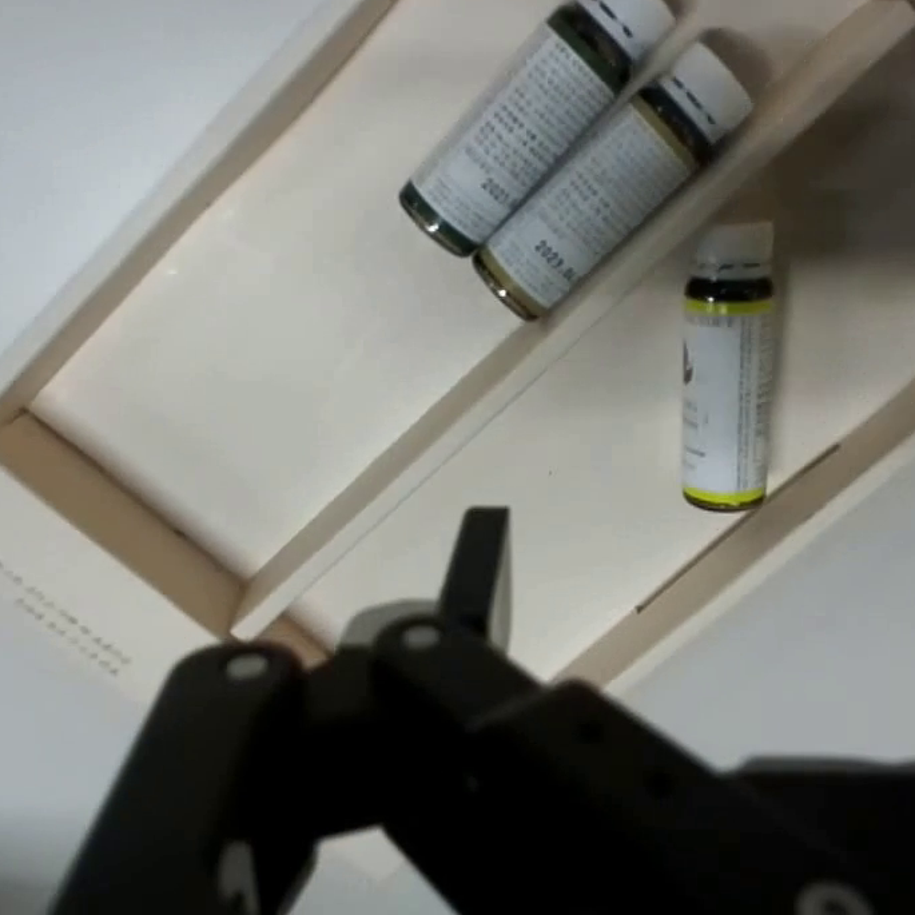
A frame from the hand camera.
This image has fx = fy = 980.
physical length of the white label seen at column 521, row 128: 51 mm
